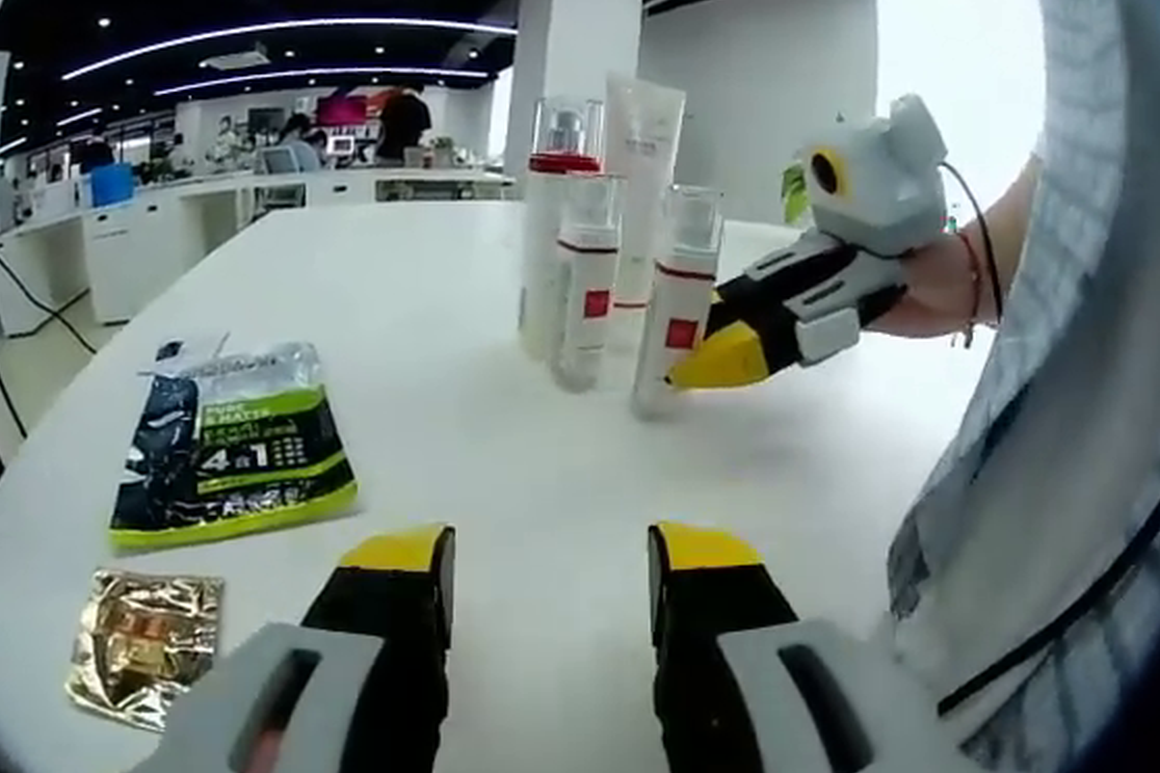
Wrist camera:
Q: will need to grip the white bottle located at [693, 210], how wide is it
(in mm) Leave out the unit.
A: 27
